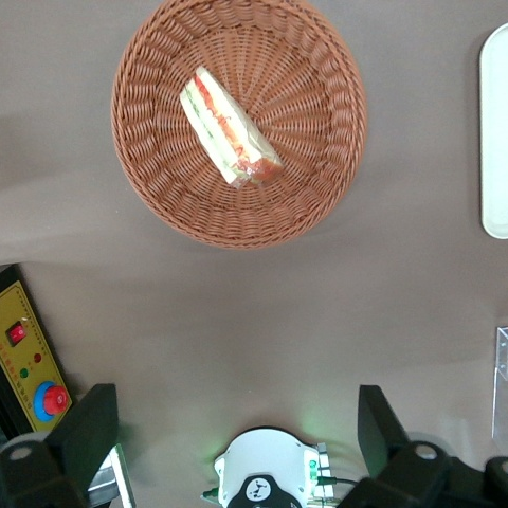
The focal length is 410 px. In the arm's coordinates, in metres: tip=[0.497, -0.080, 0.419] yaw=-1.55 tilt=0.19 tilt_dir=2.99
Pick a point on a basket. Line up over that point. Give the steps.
Basket: pixel (272, 52)
Spot straight below the gripper: (270, 192)
Error right in the image ≈ 0.004 m
Error up in the image ≈ 0.166 m
Image right, in the arm's axes = (cos(yaw), sin(yaw)) = (cos(-1.55), sin(-1.55)) = (0.021, -1.000)
Image up, in the arm's axes = (-sin(yaw), cos(yaw)) = (1.000, 0.021)
Move = error right × image right + error up × image up = 0.004 × (0.021, -1.000) + 0.166 × (1.000, 0.021) = (0.166, -0.001) m
New position = tip + move = (0.497, -0.080) + (0.166, -0.001) = (0.663, -0.081) m
Distance to move = √(0.166² + (-0.001)²) = 0.166 m
Lined up before the move (within 0.02 m)? 0.166 ≥ 0.02, so no
